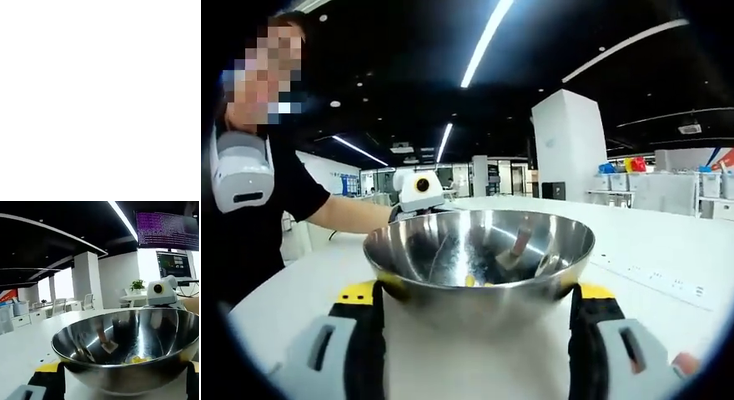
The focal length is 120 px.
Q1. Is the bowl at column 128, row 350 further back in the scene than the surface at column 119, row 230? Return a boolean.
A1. False

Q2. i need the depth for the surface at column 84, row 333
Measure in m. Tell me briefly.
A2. Looks like 0.19 m.

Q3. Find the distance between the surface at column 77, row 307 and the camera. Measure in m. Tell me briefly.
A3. Close to 3.09 m.

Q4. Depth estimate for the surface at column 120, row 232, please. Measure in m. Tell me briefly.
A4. I'd estimate 3.42 m.

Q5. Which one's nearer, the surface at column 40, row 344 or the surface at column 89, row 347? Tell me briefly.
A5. The surface at column 89, row 347 is nearer the lens.

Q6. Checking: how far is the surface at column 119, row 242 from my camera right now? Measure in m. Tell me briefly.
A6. 4.19 m or so.

